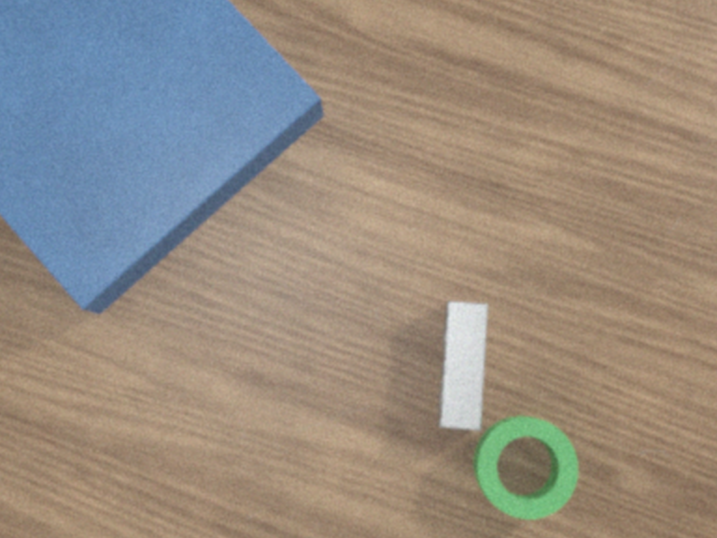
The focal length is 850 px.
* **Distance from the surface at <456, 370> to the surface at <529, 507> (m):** 0.08
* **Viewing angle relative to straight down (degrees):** 8
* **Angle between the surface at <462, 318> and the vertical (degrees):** 90
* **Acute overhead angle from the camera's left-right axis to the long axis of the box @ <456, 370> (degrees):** 86
